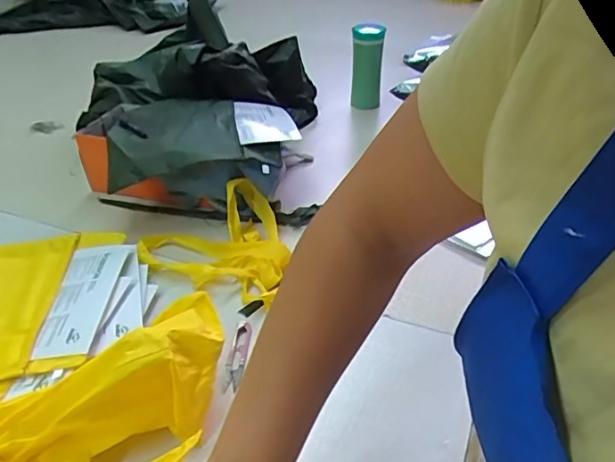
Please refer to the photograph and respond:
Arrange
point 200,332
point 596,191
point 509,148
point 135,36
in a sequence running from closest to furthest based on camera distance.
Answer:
point 596,191, point 509,148, point 200,332, point 135,36

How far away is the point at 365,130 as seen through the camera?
52.72 inches

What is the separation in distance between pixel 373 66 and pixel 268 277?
0.83 m

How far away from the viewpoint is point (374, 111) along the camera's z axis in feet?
4.55

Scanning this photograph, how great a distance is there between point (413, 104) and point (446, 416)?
36.7 cm

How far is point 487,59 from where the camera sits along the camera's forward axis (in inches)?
11.14

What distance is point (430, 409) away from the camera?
0.58 meters

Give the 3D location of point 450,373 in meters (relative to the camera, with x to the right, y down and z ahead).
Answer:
(0.174, 0.173, 0.632)

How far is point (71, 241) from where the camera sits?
802 mm

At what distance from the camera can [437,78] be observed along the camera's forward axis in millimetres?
310

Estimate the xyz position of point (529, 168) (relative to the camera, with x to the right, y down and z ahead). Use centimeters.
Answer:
(10.1, -2.9, 23.7)

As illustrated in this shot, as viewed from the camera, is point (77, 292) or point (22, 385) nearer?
point (22, 385)

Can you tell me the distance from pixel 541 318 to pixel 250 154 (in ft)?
2.32

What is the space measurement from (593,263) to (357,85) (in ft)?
4.06

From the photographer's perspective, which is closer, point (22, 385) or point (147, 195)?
point (22, 385)

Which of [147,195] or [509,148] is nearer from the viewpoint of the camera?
[509,148]

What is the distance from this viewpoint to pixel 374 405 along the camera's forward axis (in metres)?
0.59

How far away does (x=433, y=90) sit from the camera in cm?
31.0

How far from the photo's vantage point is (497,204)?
0.24m

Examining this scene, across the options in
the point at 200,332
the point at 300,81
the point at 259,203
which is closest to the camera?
the point at 200,332

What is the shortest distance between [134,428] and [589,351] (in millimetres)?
450

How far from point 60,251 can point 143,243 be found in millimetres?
123

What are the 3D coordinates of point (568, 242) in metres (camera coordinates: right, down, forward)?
(0.104, 0.004, 0.207)
